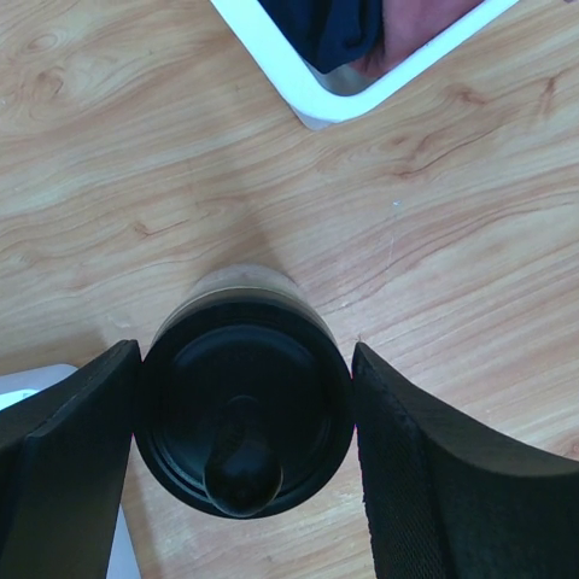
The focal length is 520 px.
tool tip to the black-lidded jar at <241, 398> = 0.022 metres
